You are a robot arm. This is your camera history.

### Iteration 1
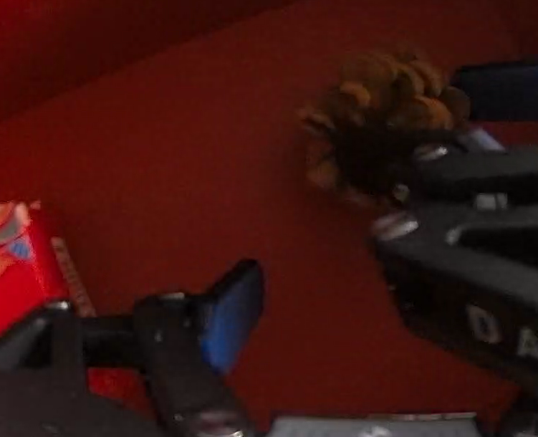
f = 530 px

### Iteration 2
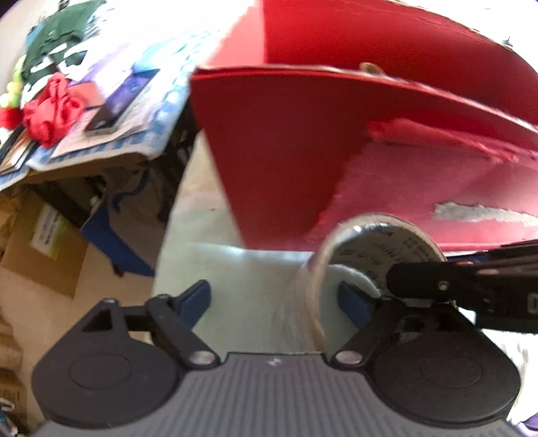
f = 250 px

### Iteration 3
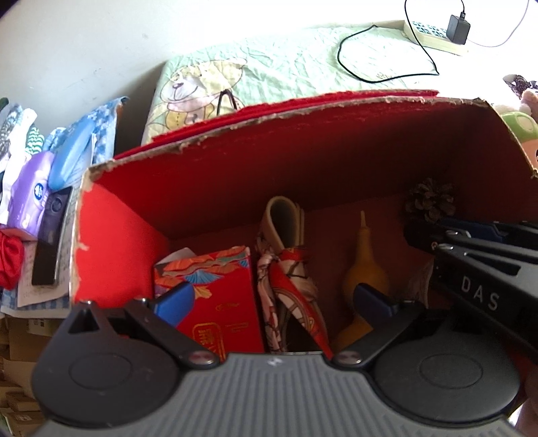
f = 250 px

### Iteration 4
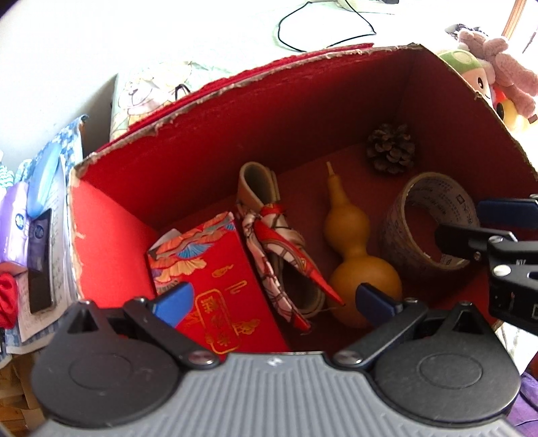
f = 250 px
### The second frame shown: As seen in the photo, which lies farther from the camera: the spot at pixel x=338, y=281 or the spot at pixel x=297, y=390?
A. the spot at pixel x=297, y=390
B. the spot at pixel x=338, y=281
B. the spot at pixel x=338, y=281

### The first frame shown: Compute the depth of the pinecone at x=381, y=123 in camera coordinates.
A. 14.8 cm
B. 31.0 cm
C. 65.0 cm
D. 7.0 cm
A. 14.8 cm

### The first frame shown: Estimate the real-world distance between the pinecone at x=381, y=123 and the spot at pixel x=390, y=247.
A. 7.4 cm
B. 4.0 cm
A. 7.4 cm

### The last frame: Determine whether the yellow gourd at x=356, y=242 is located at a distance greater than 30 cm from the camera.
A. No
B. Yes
A. No

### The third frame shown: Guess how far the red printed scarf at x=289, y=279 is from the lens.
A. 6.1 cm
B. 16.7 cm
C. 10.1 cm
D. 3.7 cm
B. 16.7 cm

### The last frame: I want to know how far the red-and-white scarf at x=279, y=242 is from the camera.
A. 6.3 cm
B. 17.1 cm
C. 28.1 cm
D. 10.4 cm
B. 17.1 cm

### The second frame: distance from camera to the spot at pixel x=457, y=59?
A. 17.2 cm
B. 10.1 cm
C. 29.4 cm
A. 17.2 cm

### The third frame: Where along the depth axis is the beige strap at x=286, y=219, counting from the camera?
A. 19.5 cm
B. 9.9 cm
A. 19.5 cm

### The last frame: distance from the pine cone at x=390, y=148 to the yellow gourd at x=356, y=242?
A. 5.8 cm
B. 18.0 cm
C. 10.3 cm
C. 10.3 cm

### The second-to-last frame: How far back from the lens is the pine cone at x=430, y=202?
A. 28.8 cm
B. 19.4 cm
B. 19.4 cm

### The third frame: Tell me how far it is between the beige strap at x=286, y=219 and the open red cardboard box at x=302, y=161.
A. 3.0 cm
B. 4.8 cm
B. 4.8 cm

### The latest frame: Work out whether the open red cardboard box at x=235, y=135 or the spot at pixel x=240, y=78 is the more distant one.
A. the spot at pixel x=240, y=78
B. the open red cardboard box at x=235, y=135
B. the open red cardboard box at x=235, y=135

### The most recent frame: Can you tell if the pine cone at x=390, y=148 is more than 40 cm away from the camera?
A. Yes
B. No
B. No

